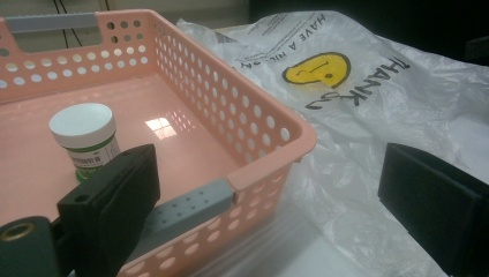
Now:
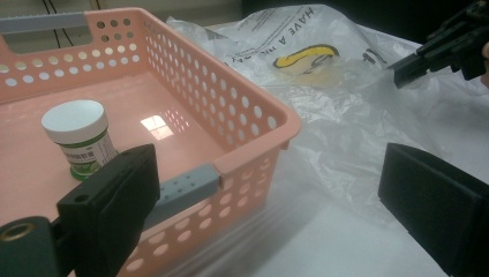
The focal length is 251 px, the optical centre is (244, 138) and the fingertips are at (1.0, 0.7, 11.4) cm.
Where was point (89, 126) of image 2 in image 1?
[97, 130]
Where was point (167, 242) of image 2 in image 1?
[174, 256]
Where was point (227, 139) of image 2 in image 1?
[236, 147]
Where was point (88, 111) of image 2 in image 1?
[96, 115]
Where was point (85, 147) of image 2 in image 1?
[93, 151]
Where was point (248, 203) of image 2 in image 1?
[257, 215]
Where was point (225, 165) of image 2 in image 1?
[240, 181]
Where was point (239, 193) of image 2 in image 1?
[249, 206]
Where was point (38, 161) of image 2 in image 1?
[43, 162]
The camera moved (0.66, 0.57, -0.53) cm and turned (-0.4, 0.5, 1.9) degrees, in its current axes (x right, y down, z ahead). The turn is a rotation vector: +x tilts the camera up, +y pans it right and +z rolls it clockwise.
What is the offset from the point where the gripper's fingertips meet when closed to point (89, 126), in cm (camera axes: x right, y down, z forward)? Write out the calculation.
In image 1: (97, 130)
Lens distortion: small
Without the rotation = (97, 130) rotated by (0.4, -0.5, -1.9) degrees = (94, 133)
Shift in y = 133 - 126 = 7 px, too small to triangulate
Depth by eye ~ 17.6 cm
Right of the camera = (x - centre x) * depth / focal length = (89 - 244) * 17.6 / 251 = -10.9 cm
Down from the camera = (y - centre y) * depth / focal length = (126 - 138) * 17.6 / 251 = -0.8 cm
Offset = (right, down, depth) - fingertips = (-10.9, -0.8, 17.6) - (1.0, 0.7, 11.4) = (-11.9, -1.5, 6.2) cm
Between the fingers? no
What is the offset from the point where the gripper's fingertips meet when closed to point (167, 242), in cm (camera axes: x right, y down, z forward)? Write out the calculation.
In image 1: (174, 256)
Lens distortion: small
Without the rotation = (174, 256) rotated by (0.4, -0.5, -1.9) degrees = (176, 256)
Shift in y = 256 - 242 = 14 px
Pixels from centre = 256 - 138 = 118 px
Depth = (focal length * move down - pixels from centre * move ahead) / shift = (251 * 0.57 - 118 * (-0.53)) / 14 = (143.07 - (-62.54)) / 14 = 205.61 / 14 = 14.7 cm
Right of the camera = (x - centre x) * depth / focal length = (167 - 244) * 14.7 / 251 = -4.5 cm
Down from the camera = (y - centre y) * depth / focal length = (242 - 138) * 14.7 / 251 = 6.1 cm
Offset = (right, down, depth) - fingertips = (-4.5, 6.1, 14.7) - (1.0, 0.7, 11.4) = (-5.5, 5.4, 3.3) cm
Between the fingers? no
